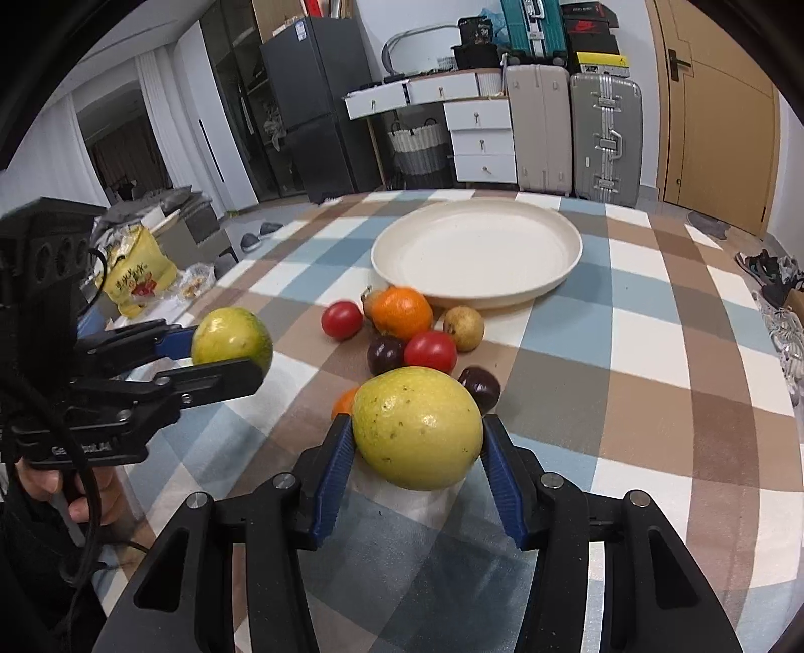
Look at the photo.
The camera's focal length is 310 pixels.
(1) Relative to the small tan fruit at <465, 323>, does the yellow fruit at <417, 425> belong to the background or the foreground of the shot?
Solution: the foreground
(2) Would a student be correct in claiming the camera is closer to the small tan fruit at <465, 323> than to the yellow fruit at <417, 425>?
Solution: no
